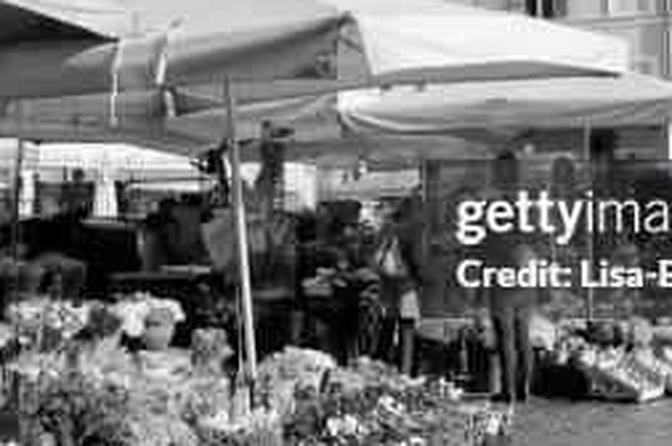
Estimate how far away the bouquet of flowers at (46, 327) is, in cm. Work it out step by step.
Opposite edges: (4, 320), (88, 320)
Physical size ≈ 40.6 cm
Size in pixels = 88 - 4 = 84 px
Focal length ≈ 1320 px
Depth = focal length × physical size / size in pixels = 1320 × 40.6 / 84 = 638.0 cm
